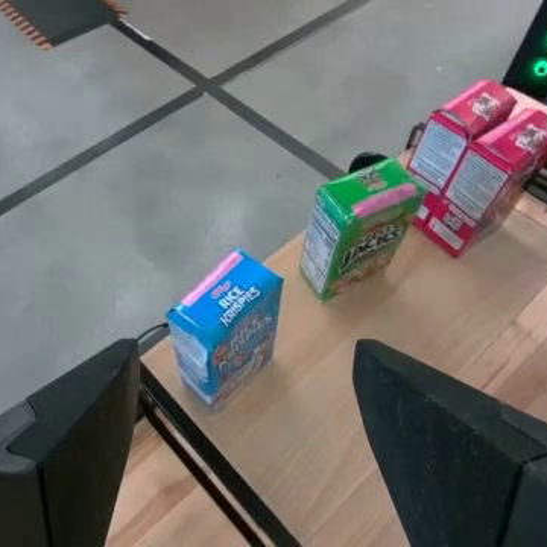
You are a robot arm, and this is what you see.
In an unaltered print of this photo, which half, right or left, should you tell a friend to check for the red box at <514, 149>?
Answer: Right
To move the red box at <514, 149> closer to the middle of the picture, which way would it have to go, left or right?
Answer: Left
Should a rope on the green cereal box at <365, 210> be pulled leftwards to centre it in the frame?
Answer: Yes
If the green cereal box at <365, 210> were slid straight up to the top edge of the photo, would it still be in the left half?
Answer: No
